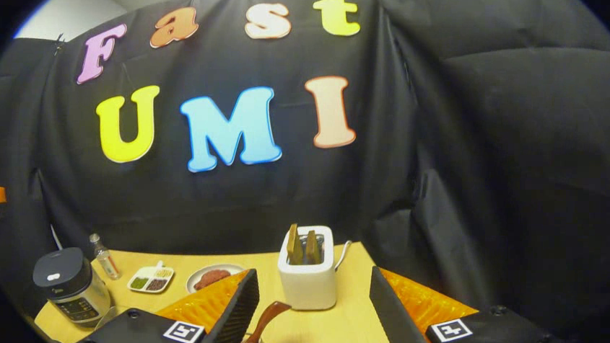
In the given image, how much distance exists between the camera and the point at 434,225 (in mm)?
736

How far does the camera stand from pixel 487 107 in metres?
0.48

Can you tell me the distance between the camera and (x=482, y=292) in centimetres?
49.2

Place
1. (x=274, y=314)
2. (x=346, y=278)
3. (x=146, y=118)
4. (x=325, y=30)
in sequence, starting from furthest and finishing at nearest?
(x=325, y=30) > (x=146, y=118) > (x=346, y=278) > (x=274, y=314)

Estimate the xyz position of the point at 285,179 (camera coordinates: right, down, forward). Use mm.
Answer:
(-71, 34, 835)

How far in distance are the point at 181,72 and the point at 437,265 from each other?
1258mm

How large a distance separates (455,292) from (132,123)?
139.5cm

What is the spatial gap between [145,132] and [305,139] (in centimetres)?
62.1

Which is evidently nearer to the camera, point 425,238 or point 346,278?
point 346,278

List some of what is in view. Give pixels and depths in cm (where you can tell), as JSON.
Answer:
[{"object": "small bottle", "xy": [104, 258]}, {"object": "white toaster", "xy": [306, 269], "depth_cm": 42.7}, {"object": "grey rice cooker", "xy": [67, 281]}, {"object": "wooden spoon", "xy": [268, 313], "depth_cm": 30.1}]

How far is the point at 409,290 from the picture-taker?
10.0 cm

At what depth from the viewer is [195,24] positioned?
0.69 metres

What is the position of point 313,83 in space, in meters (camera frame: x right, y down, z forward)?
(0.030, -0.376, 0.808)

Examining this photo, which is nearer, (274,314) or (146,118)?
(274,314)

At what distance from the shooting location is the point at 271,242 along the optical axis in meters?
0.85

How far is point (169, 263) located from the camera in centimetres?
69.3

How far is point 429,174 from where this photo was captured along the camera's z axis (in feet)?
2.62

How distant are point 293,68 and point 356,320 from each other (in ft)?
2.99
